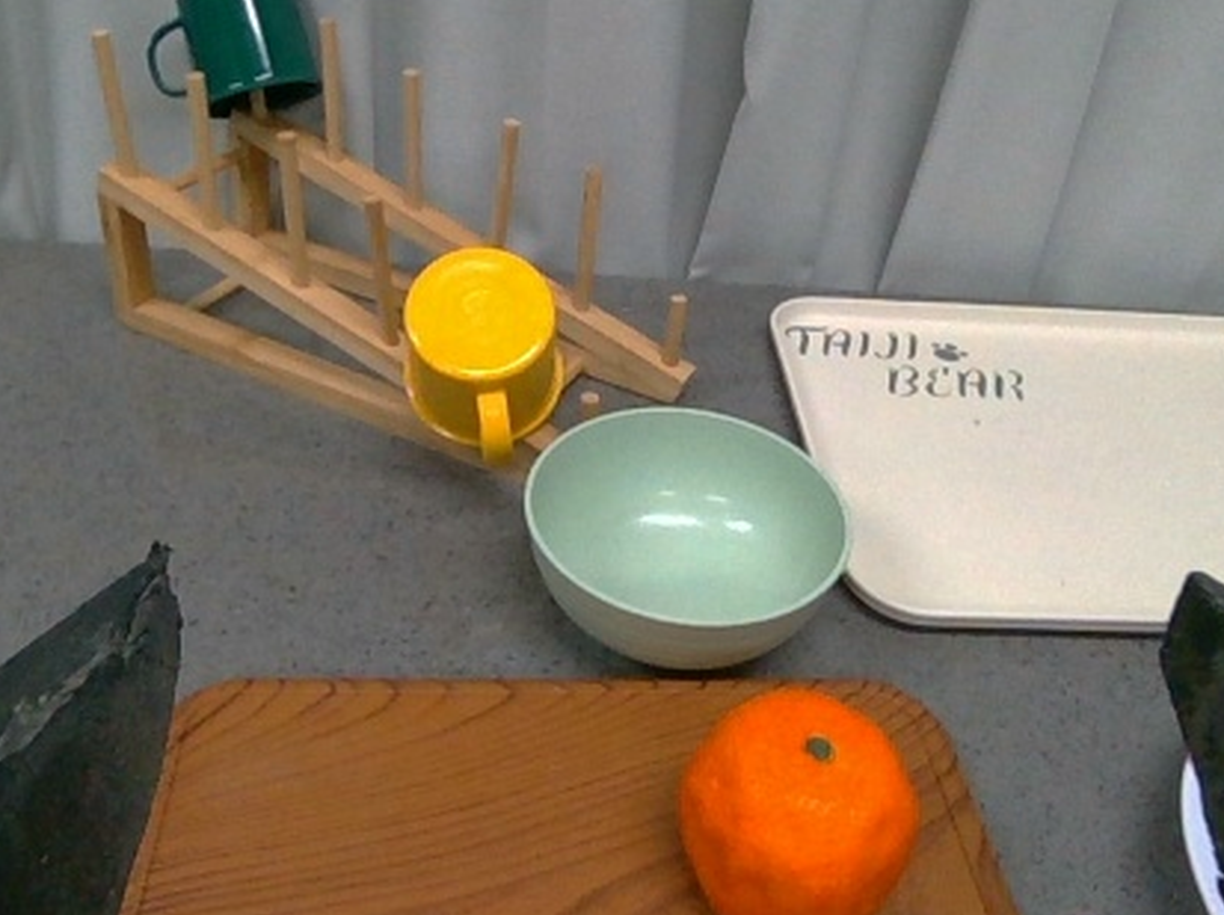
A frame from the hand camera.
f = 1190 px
> I'd like the distance from the camera to the wooden board at column 398, row 877. Report lengths in centimetres. Use a full sentence.
From the viewpoint of this photo, the wooden board at column 398, row 877 is 39.6 centimeters away.
> How much jaw opening does the orange require, in centimetres? Use a full sentence.
The true width of the orange is 7.1 centimeters.
